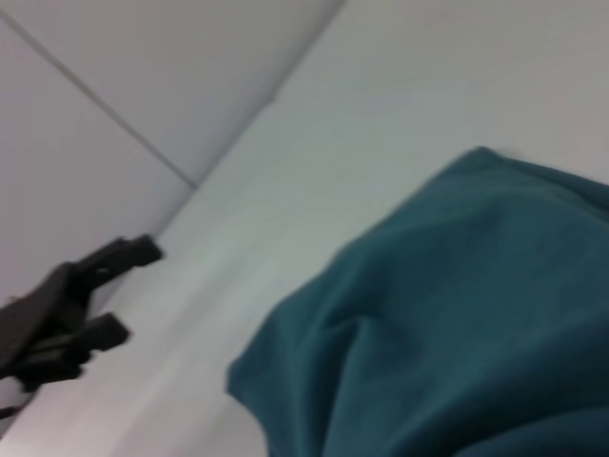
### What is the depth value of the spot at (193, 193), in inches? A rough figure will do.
Approx. 32 in

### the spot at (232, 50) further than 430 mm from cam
Yes

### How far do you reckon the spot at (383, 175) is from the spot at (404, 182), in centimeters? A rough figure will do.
Approx. 3 cm

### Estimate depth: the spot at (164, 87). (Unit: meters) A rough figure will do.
Approx. 0.77 m

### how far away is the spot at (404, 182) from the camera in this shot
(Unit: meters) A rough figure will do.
Approx. 0.46 m

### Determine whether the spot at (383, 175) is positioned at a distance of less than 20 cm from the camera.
No

